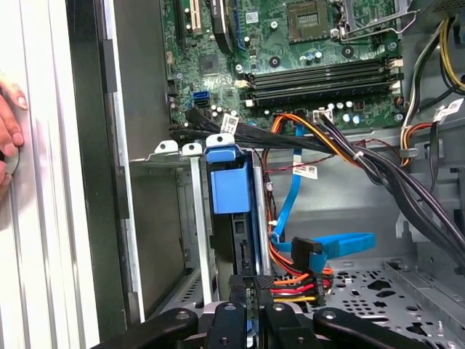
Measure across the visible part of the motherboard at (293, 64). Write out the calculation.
True size: about 24.3 cm
Edge pixels: (166, 64), (402, 64)
Size in pixels = 402 - 166 = 236 px
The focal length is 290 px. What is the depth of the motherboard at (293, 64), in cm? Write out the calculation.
Depth = focal length * true size / size in pixels = 290 * 24.3 / 236 = 29.9 cm
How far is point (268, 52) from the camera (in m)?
0.31
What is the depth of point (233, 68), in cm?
31.6
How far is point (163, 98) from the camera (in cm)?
30.3
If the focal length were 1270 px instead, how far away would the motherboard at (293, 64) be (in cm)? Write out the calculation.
Depth = focal length * true size / size in pixels = 1270 * 24.3 / 236 = 130.8 cm
